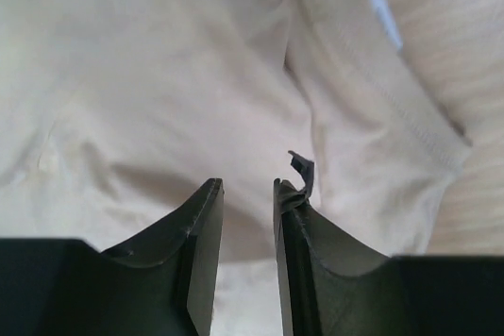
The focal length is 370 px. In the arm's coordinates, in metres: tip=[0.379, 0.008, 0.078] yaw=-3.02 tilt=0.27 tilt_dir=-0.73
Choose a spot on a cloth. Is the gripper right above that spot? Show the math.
Cloth: pixel (140, 58)
Going straight down, the gripper lands at: (269, 101)
Offset right in the picture ~ -0.069 m
Offset up in the picture ~ 0.021 m
Picture right, in the arm's axes = (cos(yaw), sin(yaw)) = (cos(-3.02), sin(-3.02)) = (-0.993, -0.121)
Picture up, in the arm's axes = (-sin(yaw), cos(yaw)) = (0.121, -0.993)
Move = offset right * picture right + offset up * picture up = -0.069 * (-0.993, -0.121) + 0.021 * (0.121, -0.993) = (0.071, -0.013) m
Target = tip + move = (0.379, 0.008) + (0.071, -0.013) = (0.450, -0.005) m
Length of the move = sqrt(0.071**2 + (-0.013)**2) = 0.072 m
Lined up (within 0.02 m)? 0.072 >= 0.02, so no
